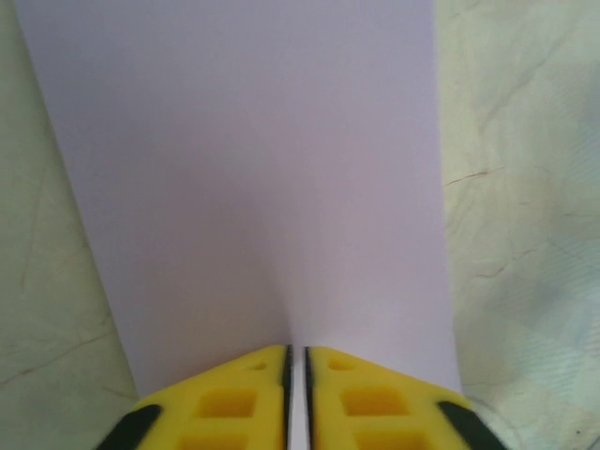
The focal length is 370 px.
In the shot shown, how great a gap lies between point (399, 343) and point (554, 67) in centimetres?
13.0

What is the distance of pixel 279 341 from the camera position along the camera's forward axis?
10.1cm

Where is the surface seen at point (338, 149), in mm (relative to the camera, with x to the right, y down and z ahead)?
(12, -20, 97)

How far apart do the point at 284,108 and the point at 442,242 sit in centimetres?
8.3

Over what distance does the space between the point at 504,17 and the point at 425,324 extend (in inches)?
4.42

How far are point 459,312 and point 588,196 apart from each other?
0.412 ft

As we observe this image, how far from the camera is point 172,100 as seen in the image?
0.07m

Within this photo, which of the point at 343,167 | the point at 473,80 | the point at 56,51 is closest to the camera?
the point at 56,51

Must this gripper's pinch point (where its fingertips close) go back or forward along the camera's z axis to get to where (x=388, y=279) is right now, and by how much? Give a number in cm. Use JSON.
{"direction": "forward", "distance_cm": 2.9}

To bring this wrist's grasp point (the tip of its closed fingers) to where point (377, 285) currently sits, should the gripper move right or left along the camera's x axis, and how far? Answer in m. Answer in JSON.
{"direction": "right", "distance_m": 0.026}

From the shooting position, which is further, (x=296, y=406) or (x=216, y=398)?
(x=296, y=406)

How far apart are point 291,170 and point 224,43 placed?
3.1cm

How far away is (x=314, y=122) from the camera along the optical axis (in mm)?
90

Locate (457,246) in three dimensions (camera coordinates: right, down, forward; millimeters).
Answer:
(63, 8, 142)

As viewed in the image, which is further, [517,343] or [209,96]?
[517,343]

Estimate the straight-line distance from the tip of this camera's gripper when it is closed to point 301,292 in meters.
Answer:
0.02

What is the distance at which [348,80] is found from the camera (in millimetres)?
93

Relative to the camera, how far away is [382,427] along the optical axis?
0.06 meters

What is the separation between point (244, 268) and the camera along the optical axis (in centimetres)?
8.8

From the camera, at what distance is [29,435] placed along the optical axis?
7.0 cm

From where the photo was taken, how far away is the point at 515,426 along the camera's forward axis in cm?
23.6

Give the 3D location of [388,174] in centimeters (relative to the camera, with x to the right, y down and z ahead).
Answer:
(2.8, -1.5, 11.0)

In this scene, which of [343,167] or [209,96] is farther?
[343,167]

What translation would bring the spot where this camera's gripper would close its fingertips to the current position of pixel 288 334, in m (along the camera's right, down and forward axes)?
(-0.003, -0.005, 0.009)

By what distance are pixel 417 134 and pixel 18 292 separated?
0.351ft

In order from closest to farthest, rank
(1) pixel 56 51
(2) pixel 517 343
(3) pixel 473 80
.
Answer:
1. (1) pixel 56 51
2. (3) pixel 473 80
3. (2) pixel 517 343

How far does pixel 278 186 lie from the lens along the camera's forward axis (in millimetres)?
88
